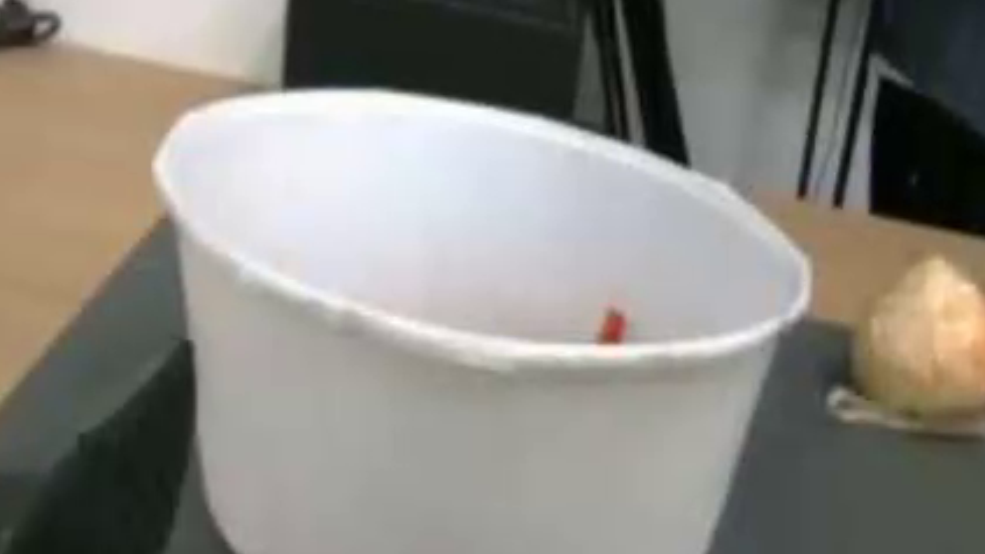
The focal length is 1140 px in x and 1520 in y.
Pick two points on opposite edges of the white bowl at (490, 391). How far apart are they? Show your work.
True size ≈ 18.0 cm
Opposite edges: (179, 265), (730, 488)
Size in pixels = √((730 − 179)² + (488 − 265)²) = 594 px
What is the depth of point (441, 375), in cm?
30.5
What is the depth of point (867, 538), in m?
0.470
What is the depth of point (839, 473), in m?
0.514
